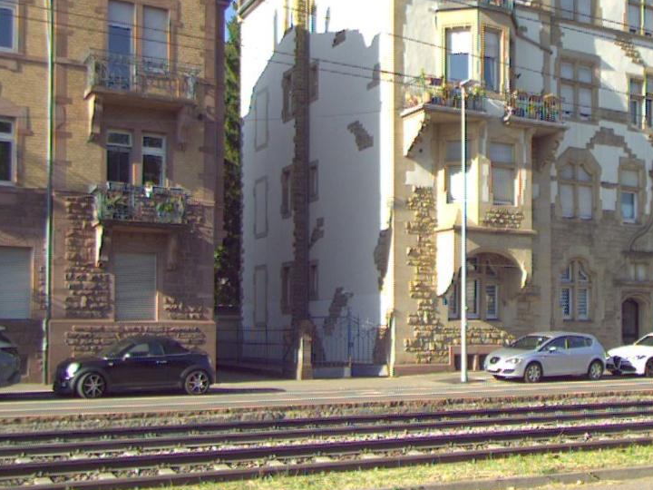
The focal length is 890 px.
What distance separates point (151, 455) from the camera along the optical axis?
10.2 m

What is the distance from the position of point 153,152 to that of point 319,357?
903 centimetres

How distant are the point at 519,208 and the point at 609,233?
5444mm

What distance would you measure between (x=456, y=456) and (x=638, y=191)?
93.2ft

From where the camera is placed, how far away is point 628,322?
35198mm

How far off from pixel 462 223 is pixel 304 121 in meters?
9.22

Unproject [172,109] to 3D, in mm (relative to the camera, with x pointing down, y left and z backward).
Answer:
(-3709, 4325, -26463)

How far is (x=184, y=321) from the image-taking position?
26.2m

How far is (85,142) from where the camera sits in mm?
25546

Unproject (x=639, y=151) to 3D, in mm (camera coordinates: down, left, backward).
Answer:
(-3547, -12494, -34803)

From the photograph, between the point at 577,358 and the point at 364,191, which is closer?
the point at 577,358

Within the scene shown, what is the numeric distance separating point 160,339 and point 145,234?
205 inches

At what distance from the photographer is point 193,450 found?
10.4 meters

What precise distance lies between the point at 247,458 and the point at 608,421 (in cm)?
657

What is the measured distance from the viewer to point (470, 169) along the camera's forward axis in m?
29.7

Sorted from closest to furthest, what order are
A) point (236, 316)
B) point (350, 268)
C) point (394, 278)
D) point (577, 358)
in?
point (577, 358)
point (394, 278)
point (350, 268)
point (236, 316)

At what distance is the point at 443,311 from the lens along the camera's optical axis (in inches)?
1185

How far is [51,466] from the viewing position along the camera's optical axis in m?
9.76

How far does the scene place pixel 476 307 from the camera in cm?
3082

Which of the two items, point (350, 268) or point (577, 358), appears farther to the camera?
point (350, 268)

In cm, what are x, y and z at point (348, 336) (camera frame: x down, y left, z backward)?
(290, -78, -2949)

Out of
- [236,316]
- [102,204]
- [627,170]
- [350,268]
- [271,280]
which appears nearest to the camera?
[102,204]

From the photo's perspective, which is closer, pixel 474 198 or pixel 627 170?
pixel 474 198
